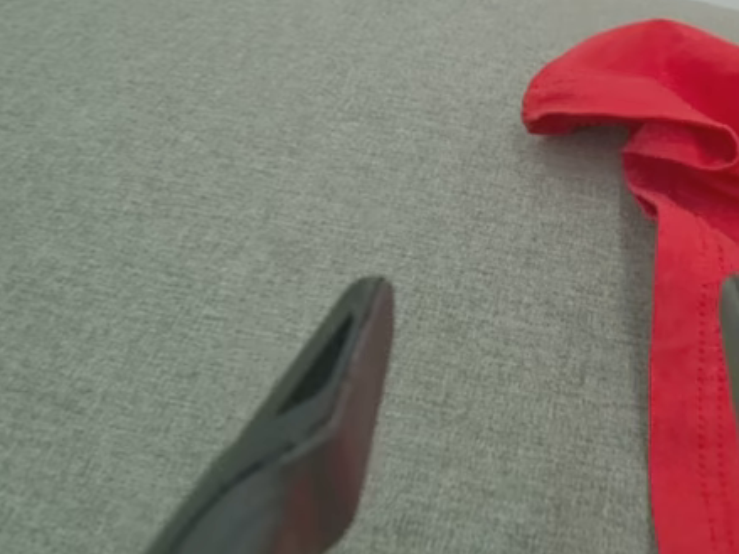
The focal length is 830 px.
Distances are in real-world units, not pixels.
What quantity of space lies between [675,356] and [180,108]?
0.174 m

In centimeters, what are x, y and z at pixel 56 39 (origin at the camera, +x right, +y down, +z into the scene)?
(-10.9, -8.4, 31.1)

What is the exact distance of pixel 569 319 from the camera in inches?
8.14

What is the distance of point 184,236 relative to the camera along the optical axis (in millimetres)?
229

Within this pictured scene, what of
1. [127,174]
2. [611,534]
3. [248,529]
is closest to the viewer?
[248,529]

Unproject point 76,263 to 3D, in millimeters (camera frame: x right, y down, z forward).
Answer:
(-71, -4, 222)

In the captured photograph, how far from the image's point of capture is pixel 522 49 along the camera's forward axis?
31.8 cm

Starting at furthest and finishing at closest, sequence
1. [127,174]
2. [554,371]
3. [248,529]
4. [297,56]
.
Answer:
[297,56], [127,174], [554,371], [248,529]

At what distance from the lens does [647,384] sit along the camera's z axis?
0.193 m

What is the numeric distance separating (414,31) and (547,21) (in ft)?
0.214

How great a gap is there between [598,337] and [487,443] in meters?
0.042

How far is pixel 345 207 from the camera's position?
237 mm

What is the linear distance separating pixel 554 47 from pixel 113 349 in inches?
8.19

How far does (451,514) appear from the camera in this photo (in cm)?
17.2

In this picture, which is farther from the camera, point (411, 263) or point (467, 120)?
point (467, 120)

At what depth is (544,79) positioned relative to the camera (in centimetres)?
24.1

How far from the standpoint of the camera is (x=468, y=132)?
10.53 inches

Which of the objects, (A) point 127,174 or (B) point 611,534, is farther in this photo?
(A) point 127,174

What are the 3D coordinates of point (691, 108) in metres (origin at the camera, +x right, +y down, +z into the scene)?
(0.096, -0.051, 0.234)

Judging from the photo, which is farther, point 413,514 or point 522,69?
point 522,69

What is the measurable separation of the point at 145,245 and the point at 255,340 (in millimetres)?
45

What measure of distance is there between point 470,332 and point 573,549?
0.193ft

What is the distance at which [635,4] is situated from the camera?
0.378 m
